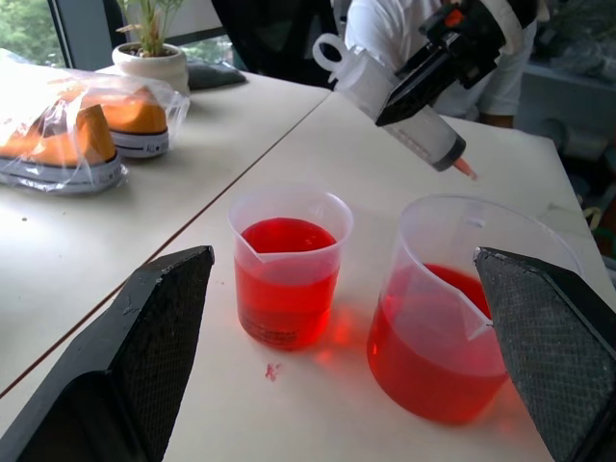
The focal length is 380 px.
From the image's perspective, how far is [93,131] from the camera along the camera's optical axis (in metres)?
0.345

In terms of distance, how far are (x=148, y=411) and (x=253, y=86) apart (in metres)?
0.705

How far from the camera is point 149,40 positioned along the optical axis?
1.677 feet

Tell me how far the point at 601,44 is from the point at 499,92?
0.644 metres

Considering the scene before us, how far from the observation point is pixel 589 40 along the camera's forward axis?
125.2 cm

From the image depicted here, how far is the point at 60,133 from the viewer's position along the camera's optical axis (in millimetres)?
337

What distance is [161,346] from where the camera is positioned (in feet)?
0.226

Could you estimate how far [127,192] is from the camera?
14.74 inches

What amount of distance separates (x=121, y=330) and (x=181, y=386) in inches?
0.84

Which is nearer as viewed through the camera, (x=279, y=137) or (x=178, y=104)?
(x=178, y=104)

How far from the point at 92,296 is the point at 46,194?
0.154 m

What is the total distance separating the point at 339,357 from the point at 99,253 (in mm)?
206

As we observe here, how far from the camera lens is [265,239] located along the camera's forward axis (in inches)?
9.76

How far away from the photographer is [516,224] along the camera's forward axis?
0.225m

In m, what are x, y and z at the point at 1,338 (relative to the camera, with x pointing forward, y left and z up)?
(0.231, 0.190, -0.064)

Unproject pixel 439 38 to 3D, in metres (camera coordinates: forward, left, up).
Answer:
(0.271, -0.094, 0.142)

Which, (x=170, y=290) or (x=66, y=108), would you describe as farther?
(x=66, y=108)

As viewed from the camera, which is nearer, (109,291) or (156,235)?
(109,291)

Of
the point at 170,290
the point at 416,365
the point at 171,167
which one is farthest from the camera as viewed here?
the point at 171,167

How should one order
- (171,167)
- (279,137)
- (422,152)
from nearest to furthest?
(422,152), (171,167), (279,137)

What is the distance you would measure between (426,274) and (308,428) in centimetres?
11.1

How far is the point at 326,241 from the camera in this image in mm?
243

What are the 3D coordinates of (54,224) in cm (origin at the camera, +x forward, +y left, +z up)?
(32.3, 21.9, 0.8)
